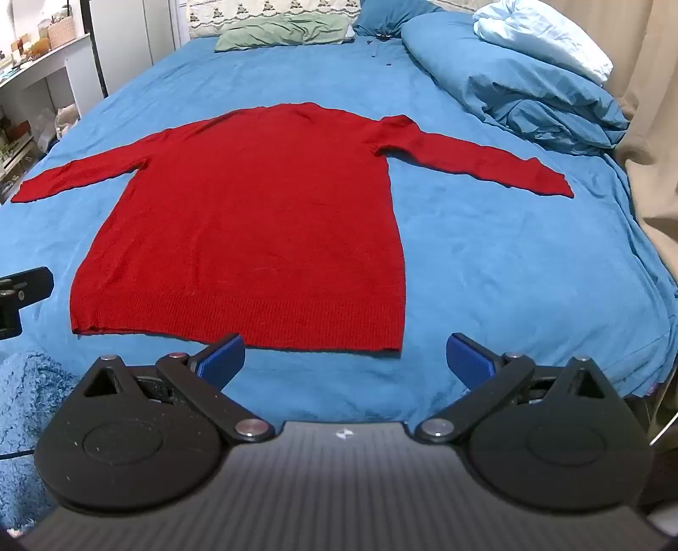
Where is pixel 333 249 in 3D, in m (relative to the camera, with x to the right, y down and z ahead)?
(-0.011, -0.021, 0.363)

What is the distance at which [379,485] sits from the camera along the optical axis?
0.143 ft

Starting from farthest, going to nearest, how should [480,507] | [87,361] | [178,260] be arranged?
[178,260], [87,361], [480,507]

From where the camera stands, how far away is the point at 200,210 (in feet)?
1.325

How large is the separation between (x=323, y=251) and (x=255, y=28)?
1382mm

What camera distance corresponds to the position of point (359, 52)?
3.490ft

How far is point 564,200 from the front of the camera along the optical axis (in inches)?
18.68

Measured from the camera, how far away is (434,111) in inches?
25.85

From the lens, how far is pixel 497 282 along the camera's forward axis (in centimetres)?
34.9

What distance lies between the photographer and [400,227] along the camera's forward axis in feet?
1.309

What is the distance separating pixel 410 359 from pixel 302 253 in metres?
0.166

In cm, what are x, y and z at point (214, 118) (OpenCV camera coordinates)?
(-28.1, -32.7, 59.9)

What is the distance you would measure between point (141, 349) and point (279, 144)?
1.325 ft

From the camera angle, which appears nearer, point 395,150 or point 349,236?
point 349,236

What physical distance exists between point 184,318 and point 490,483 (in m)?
0.315

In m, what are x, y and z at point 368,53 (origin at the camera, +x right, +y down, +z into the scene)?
(0.102, -0.871, 1.070)

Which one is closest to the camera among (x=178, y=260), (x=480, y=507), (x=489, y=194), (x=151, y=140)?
(x=480, y=507)

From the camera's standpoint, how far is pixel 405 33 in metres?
1.045

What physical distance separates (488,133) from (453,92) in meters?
0.170

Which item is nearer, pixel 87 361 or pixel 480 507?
pixel 480 507

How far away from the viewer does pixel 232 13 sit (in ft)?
4.196

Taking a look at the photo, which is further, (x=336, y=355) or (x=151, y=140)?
(x=151, y=140)

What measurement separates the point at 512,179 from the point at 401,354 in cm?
40.1
